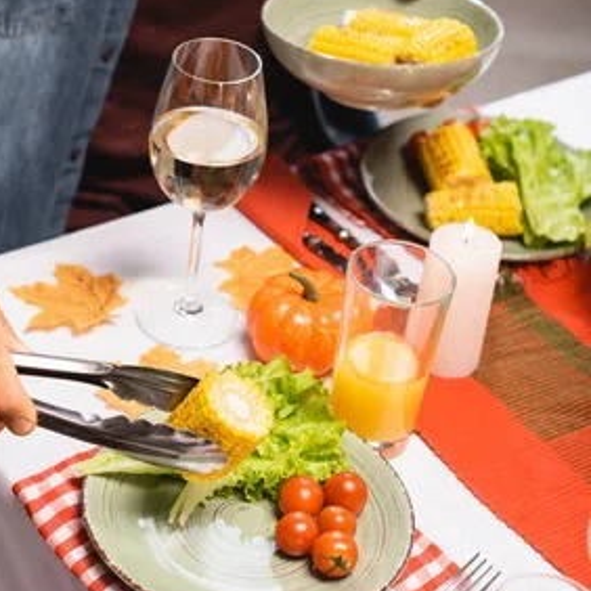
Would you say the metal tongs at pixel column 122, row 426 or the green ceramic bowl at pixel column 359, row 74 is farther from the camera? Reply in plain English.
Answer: Measured from the camera, the farther of the metal tongs at pixel column 122, row 426 and the green ceramic bowl at pixel column 359, row 74 is the green ceramic bowl.
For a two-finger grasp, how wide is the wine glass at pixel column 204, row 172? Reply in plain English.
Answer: The width across the wine glass at pixel column 204, row 172 works out to 0.3 ft.
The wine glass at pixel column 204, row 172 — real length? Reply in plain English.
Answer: Physically, the wine glass at pixel column 204, row 172 is about 0.8 ft in length.
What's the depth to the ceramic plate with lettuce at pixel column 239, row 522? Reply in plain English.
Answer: The image puts the ceramic plate with lettuce at pixel column 239, row 522 at a depth of 5.0 ft.
